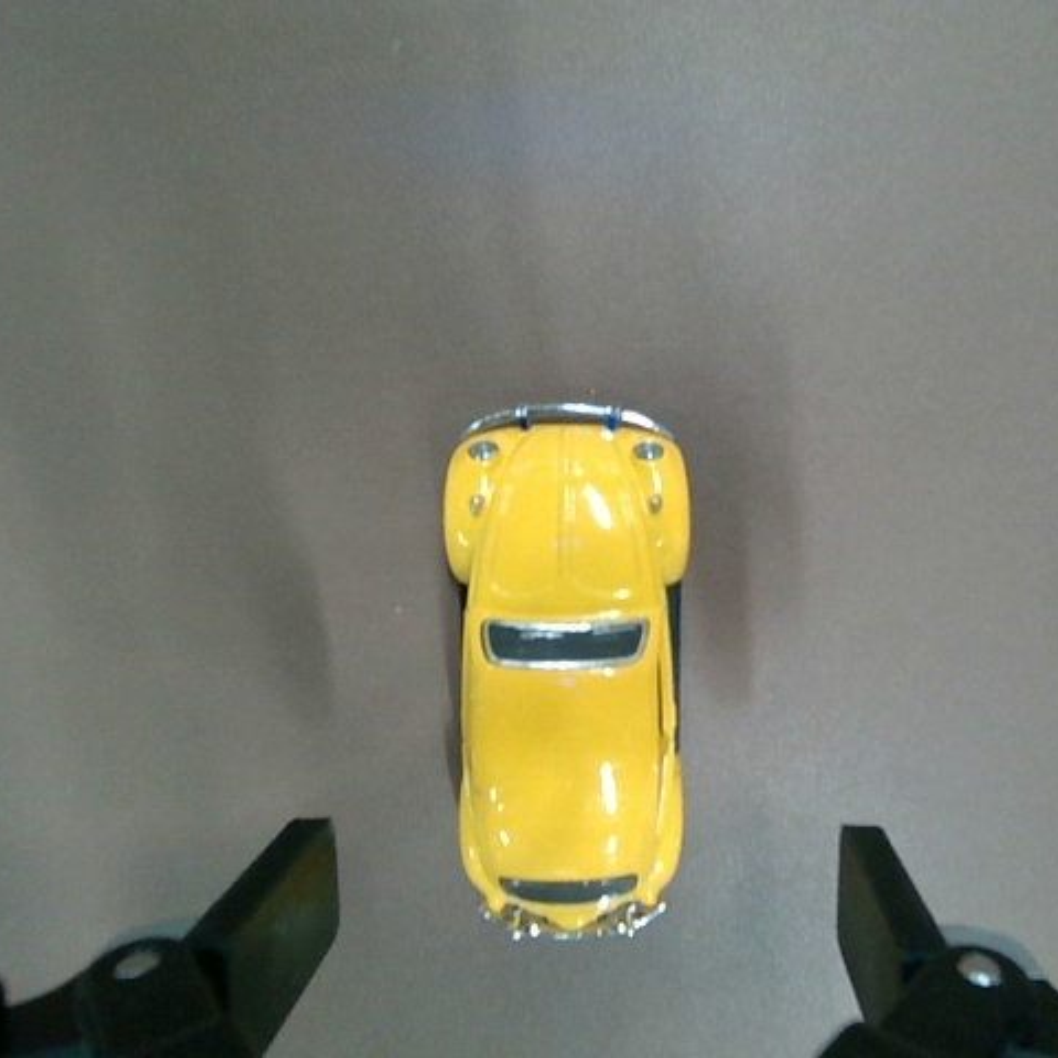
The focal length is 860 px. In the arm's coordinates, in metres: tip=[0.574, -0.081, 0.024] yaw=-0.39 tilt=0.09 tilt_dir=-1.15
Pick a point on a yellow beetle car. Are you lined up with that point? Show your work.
Yellow beetle car: pixel (565, 494)
Going straight down, the gripper lands at: (595, 842)
Gap right in the image: about -0.004 m
Gap up in the image: about 0.068 m
Image right, in the arm's axes = (cos(yaw), sin(yaw)) = (cos(-0.39), sin(-0.39)) = (0.925, -0.380)
Image up, in the arm's axes = (-sin(yaw), cos(yaw)) = (0.380, 0.925)
Move = gap right * image right + gap up * image up = -0.004 * (0.925, -0.380) + 0.068 * (0.380, 0.925) = (0.022, 0.064) m
Target = tip + move = (0.574, -0.081) + (0.022, 0.064) = (0.596, -0.017) m
Distance to move = sqrt(0.022^2 + 0.064^2) = 0.068 m
Lined up (within 0.02 m)? 0.068 >= 0.02, so no
